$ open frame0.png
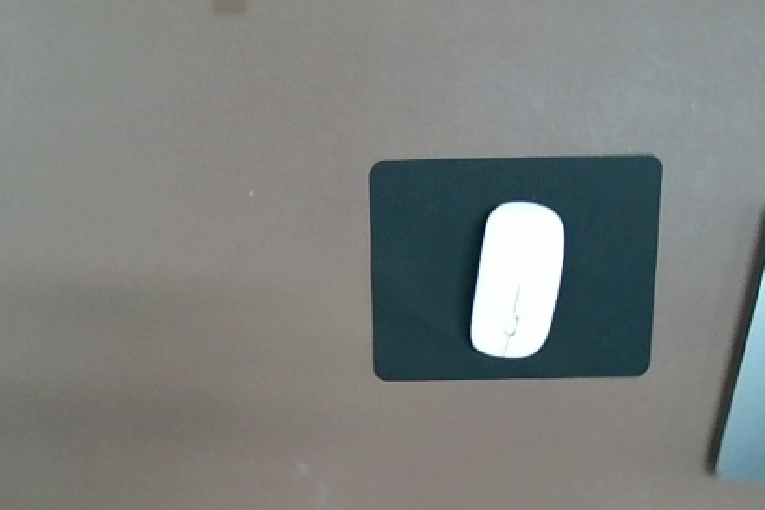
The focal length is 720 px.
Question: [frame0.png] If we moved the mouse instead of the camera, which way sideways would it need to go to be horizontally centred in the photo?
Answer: Left

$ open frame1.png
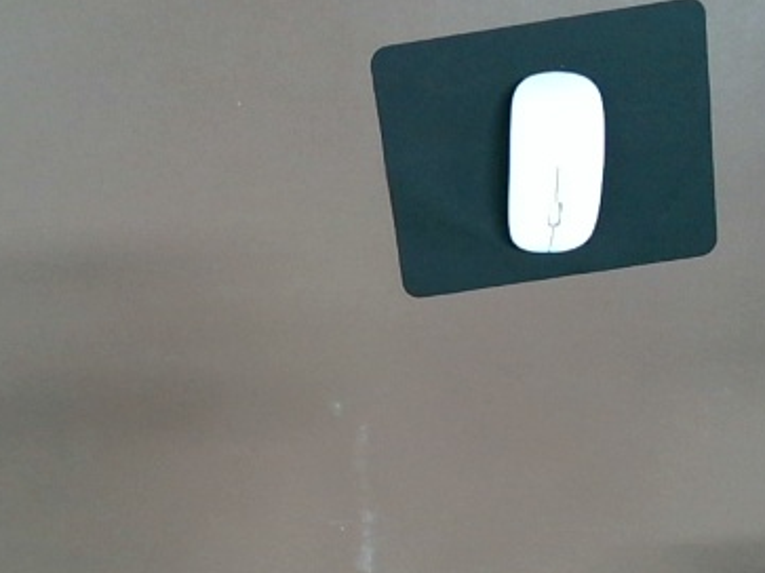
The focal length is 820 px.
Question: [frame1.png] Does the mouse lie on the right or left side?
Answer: Right

